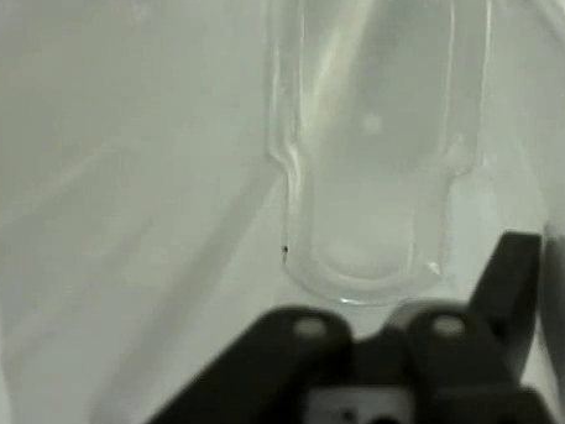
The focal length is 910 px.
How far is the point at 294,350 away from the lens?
4.75 inches

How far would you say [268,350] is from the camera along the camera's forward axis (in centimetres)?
12.1

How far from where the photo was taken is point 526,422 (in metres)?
0.097

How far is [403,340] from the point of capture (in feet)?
0.397

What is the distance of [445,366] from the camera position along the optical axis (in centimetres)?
11.4
